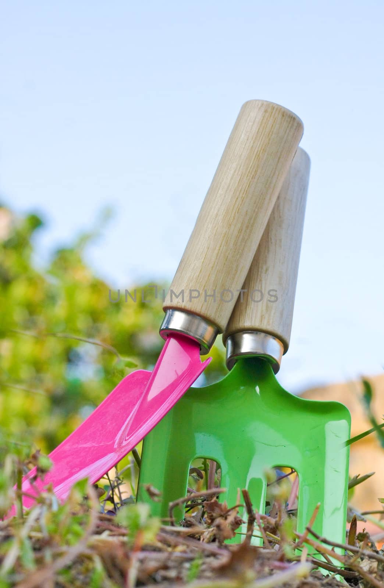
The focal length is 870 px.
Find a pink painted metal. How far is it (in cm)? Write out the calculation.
Position in the image: (121, 419)
Edge pixels: (10, 514), (199, 346)
Span in pixels = √((199 − 10)² + (514 − 346)²) = 253 px
Physical span ≈ 10.0 cm
Distance from the camera = focal length × physical span ÷ span in pixels = 870 × 10.0 ÷ 253 = 34.4 cm
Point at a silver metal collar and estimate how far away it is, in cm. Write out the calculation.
Position in the image: (253, 348)
Edge pixels: (226, 345), (283, 351)
Span in pixels = √((283 − 226)² + (351 − 345)²) = 57 px
Physical span ≈ 2.4 cm
Distance from the camera = focal length × physical span ÷ span in pixels = 870 × 2.4 ÷ 57 = 36.6 cm
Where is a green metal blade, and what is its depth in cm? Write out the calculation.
Position in the image: (253, 445)
Edge pixels: (152, 431), (347, 459)
Span in pixels = √((347 − 152)² + (459 − 431)²) = 197 px
Physical span ≈ 7.7 cm
Distance from the camera = focal length × physical span ÷ span in pixels = 870 × 7.7 ÷ 197 = 34.0 cm
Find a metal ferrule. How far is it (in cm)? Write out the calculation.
Position in the image: (189, 328)
Edge pixels: (163, 317), (215, 338)
Span in pixels = √((215 − 163)² + (338 − 317)²) = 56 px
Physical span ≈ 2.2 cm
Distance from the camera = focal length × physical span ÷ span in pixels = 870 × 2.2 ÷ 56 = 34.2 cm
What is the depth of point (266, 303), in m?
0.360
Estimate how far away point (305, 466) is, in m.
0.339
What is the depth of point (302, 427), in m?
0.349
